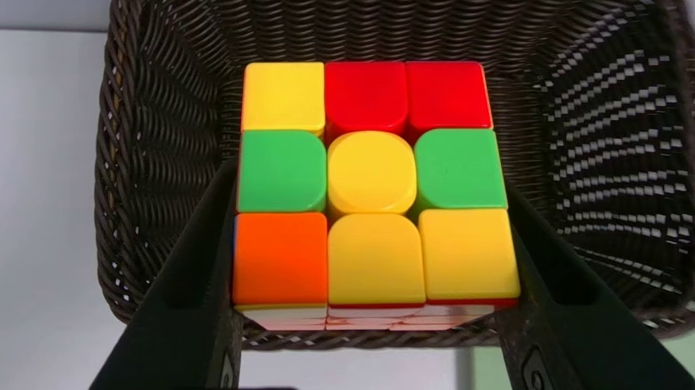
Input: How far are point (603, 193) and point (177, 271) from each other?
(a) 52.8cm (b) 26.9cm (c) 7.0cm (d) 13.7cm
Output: b
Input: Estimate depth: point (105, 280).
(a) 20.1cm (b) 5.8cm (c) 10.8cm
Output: a
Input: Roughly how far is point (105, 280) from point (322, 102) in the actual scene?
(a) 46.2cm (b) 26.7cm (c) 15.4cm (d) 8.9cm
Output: c
